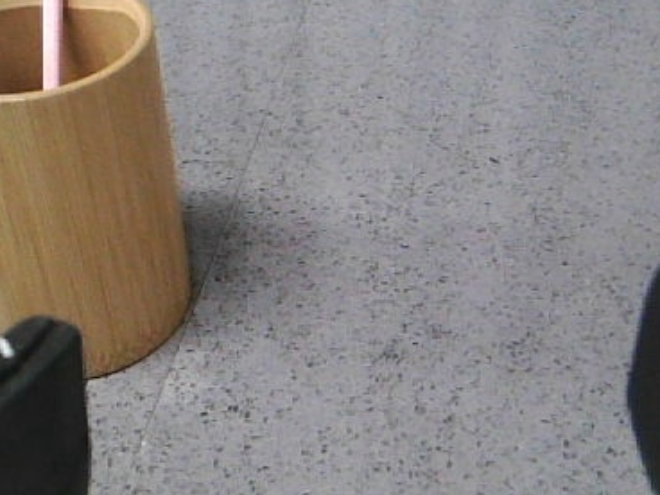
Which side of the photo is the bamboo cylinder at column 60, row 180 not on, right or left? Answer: right
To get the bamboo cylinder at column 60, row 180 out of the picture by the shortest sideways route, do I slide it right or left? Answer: left
